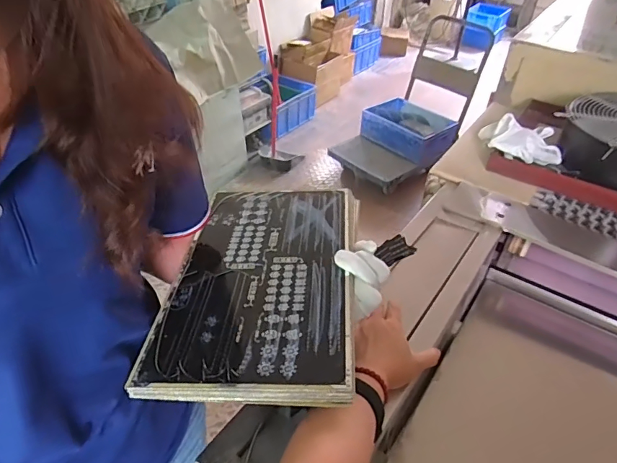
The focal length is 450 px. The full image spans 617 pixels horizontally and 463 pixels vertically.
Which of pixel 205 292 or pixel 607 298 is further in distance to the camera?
pixel 607 298

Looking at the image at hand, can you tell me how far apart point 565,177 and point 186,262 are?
76.4 cm

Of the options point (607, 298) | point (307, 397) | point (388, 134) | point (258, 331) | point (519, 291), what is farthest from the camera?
point (388, 134)

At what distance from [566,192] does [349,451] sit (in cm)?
82.5

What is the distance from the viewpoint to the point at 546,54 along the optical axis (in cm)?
112.1

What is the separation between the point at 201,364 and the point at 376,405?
17.6cm

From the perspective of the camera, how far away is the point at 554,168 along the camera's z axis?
0.937 m

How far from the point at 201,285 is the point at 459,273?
15.19 inches

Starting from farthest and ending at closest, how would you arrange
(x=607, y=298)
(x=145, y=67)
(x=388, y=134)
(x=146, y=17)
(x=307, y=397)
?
(x=388, y=134), (x=146, y=17), (x=607, y=298), (x=307, y=397), (x=145, y=67)

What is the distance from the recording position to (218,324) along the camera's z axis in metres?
0.454

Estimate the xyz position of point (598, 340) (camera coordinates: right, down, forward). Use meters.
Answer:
(0.521, 0.195, 0.810)

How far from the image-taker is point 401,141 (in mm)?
2728

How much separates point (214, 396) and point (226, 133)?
235.9cm

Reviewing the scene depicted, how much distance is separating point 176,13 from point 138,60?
218.1 centimetres

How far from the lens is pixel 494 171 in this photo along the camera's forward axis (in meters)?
0.976

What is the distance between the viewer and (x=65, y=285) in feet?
1.085

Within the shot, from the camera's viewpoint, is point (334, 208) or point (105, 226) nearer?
point (105, 226)

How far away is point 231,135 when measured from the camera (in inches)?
103.63

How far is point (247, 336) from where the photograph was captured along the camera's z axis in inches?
17.19

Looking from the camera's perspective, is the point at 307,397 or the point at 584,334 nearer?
the point at 307,397

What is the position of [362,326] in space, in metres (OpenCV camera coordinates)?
(0.069, 0.120, 0.572)

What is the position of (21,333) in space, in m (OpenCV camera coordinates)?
(-0.206, 0.073, 0.324)

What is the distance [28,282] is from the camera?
0.310 m
